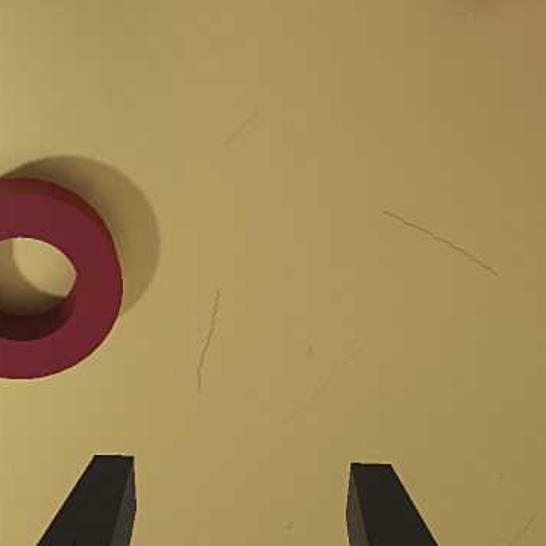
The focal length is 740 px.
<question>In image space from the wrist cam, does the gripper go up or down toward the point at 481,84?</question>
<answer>up</answer>
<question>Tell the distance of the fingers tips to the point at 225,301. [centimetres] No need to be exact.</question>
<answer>about 16 cm</answer>
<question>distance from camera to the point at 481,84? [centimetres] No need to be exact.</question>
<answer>about 24 cm</answer>
